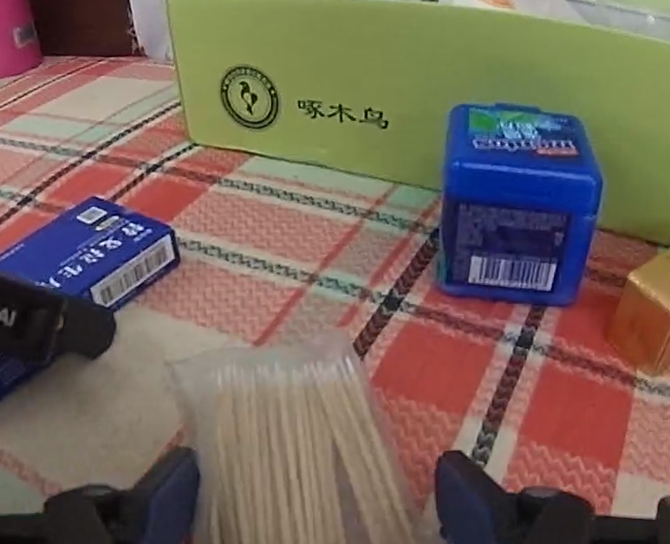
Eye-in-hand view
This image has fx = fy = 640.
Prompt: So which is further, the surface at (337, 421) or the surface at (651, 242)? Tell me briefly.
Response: That would be the surface at (651, 242).

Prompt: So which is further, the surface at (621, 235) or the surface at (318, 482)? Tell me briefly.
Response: That would be the surface at (621, 235).

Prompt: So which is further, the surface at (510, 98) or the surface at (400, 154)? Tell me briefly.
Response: That would be the surface at (400, 154).

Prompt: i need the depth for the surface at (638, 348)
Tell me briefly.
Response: Estimated at 8 in.

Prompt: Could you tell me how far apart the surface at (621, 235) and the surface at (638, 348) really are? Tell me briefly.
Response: Roughly 3 in in a straight line.

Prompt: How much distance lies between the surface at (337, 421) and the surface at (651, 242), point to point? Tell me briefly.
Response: About 7 in apart.

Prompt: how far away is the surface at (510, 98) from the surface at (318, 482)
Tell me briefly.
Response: My estimate is 7 in.

